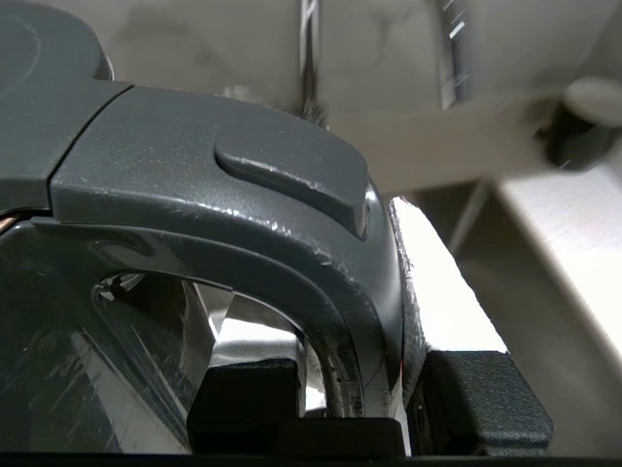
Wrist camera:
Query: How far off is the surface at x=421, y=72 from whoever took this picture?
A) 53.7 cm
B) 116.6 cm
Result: A
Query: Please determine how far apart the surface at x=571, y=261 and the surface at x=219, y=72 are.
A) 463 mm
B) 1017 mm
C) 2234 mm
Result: A
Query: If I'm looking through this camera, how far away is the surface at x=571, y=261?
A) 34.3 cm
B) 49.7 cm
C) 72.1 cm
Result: B
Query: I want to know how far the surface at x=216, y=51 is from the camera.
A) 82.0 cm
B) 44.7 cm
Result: B
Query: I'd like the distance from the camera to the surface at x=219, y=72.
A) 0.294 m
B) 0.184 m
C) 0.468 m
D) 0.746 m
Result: C
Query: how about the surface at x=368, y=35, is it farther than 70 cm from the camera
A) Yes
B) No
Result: B
